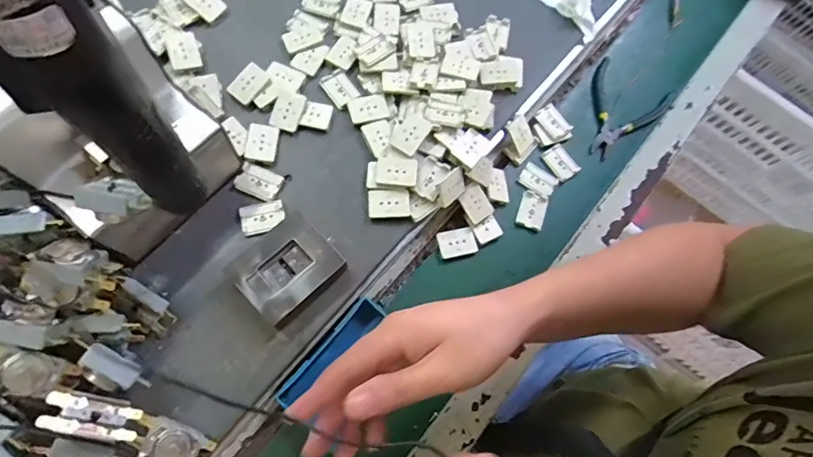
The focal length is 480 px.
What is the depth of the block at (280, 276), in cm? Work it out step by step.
Edges: (248, 301), (322, 235)
Physical span across the view ~ 8.6 cm
Apparent span = sqrt((322 - 248)**2 + (301 - 235)**2) = 99 px
Depth = focal length * physical span / apparent span = 480 * 8.6 / 99 = 41.7 cm
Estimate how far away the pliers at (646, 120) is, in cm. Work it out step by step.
Edges: (589, 153), (675, 91)
Physical span across the view ~ 12.2 cm
Apparent span = sqrt((675 - 589)**2 + (153 - 91)**2) = 106 px
Depth = focal length * physical span / apparent span = 480 * 12.2 / 106 = 55.2 cm
